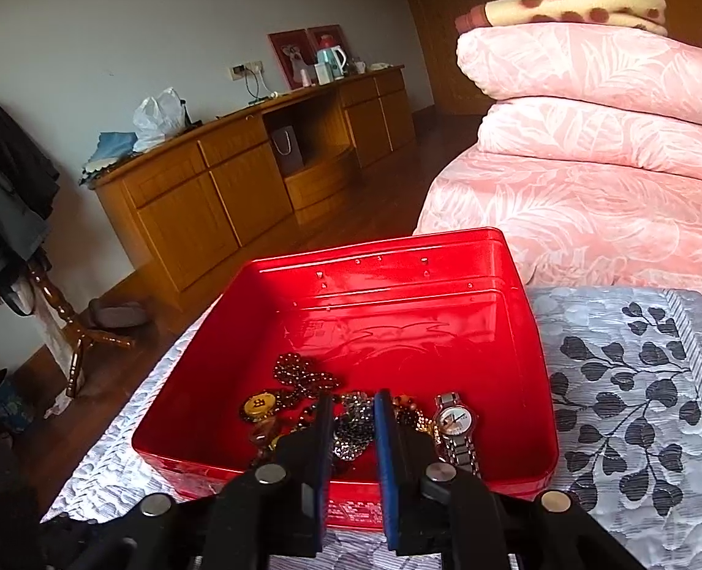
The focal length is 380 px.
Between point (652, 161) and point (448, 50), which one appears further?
point (448, 50)

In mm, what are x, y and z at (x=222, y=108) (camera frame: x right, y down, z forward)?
(-770, -1071, 2004)

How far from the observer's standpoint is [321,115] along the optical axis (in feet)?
7.22

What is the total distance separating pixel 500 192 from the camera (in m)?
0.67

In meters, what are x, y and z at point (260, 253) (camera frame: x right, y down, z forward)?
(-0.447, -0.159, 1.814)

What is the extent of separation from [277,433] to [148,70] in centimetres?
212.4

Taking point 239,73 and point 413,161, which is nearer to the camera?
point 239,73

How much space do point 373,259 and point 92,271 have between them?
1820 mm

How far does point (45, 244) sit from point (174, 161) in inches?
31.02

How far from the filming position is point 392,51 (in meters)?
3.13

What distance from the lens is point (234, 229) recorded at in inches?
67.17

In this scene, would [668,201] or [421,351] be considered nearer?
[421,351]

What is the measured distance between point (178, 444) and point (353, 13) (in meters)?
3.47

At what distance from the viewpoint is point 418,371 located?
0.950 ft

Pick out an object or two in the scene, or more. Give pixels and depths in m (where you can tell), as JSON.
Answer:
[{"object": "spotted blanket", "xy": [586, 1]}, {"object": "coat rack", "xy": [57, 300], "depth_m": 1.199}, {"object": "box", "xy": [206, 414], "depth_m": 0.274}, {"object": "wooden sideboard", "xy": [243, 176], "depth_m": 1.688}, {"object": "silver watch", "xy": [456, 427], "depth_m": 0.227}, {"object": "dark beaded chain", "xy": [353, 430]}]

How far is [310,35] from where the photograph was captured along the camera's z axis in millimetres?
2362

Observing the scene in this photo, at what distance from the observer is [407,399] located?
26.1 cm

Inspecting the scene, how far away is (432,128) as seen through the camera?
325.1 centimetres
